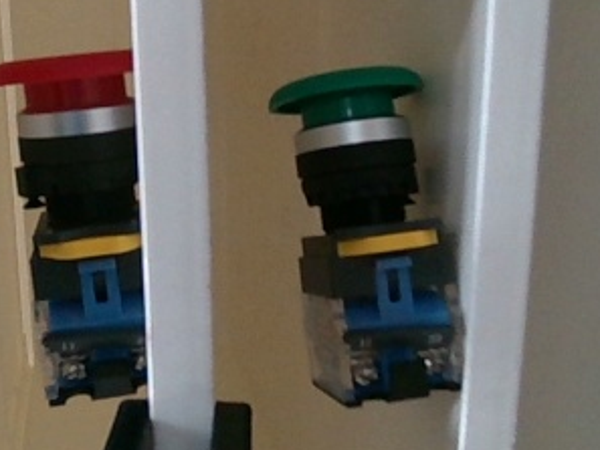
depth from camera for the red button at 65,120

16.9 cm.

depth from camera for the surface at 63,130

16.9 cm.

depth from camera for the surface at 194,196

13.3 cm.

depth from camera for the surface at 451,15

16.4 cm.

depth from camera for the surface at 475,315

16.4 cm.

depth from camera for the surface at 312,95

18.4 cm.

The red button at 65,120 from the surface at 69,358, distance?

5.2 cm.

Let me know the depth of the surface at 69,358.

16.6 cm.

